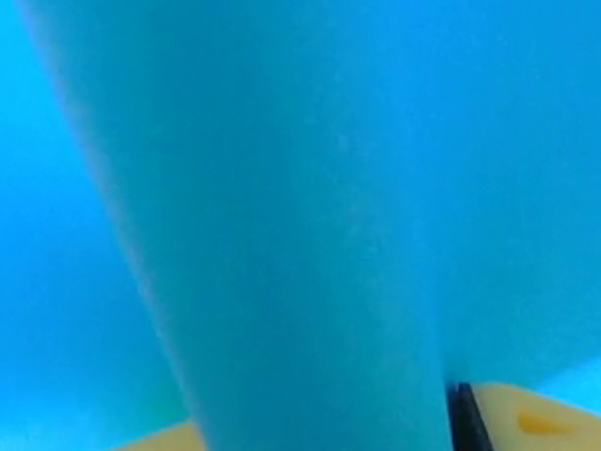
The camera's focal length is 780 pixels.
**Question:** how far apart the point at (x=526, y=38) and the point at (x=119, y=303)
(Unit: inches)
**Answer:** I get 2.4 in.

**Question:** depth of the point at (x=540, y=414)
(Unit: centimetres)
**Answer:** Approximately 8.1 cm.

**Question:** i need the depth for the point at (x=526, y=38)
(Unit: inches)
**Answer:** 2.9 in or so.

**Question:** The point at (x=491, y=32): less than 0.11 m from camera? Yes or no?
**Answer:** Yes.

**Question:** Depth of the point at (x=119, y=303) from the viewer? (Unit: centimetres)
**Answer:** 10.2 cm from the camera.

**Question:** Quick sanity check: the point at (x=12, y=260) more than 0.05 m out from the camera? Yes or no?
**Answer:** Yes.

